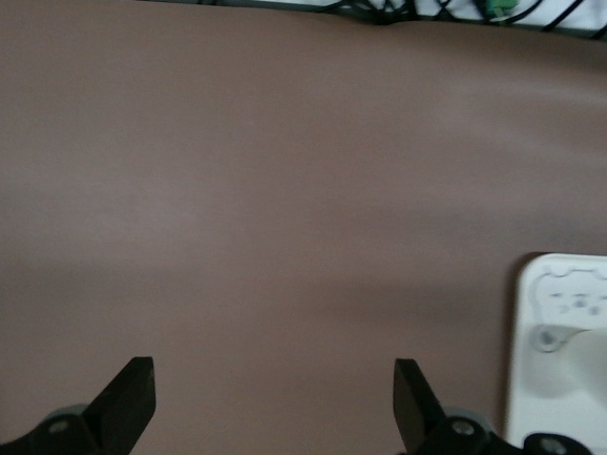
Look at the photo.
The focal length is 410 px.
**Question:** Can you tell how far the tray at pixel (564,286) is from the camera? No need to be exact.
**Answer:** 41 centimeters

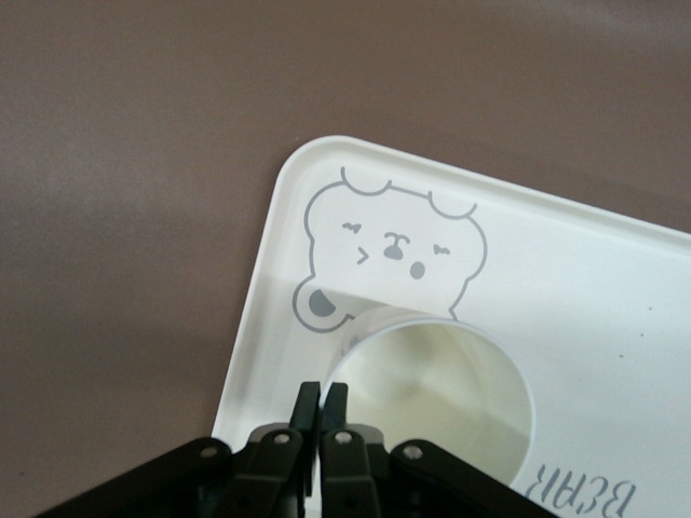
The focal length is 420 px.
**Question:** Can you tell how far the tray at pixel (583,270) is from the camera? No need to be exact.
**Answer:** 24 centimeters

